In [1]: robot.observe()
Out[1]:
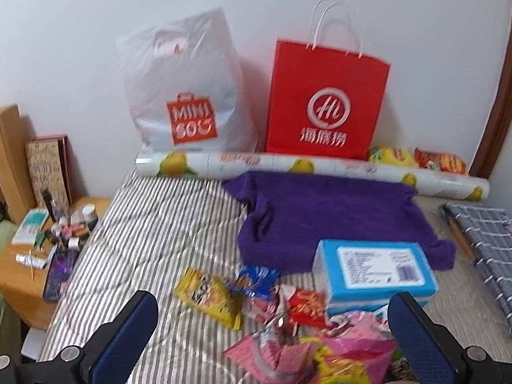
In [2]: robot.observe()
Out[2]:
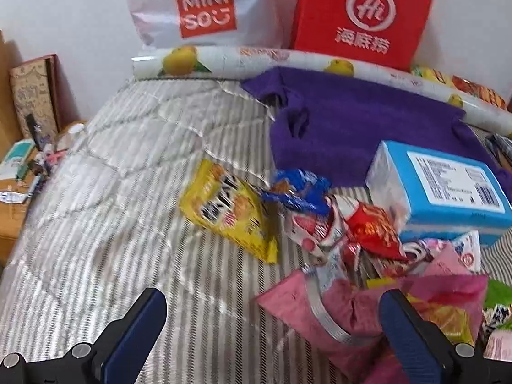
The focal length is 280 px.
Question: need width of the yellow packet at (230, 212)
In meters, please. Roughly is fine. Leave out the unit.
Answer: 0.04

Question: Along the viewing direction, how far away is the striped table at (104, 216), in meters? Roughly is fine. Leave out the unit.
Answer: 0.22

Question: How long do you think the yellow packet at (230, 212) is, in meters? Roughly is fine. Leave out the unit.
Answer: 0.07

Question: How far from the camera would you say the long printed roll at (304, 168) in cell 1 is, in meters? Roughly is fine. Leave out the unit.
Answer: 0.54

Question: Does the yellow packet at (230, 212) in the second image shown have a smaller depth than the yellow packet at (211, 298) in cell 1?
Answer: Yes

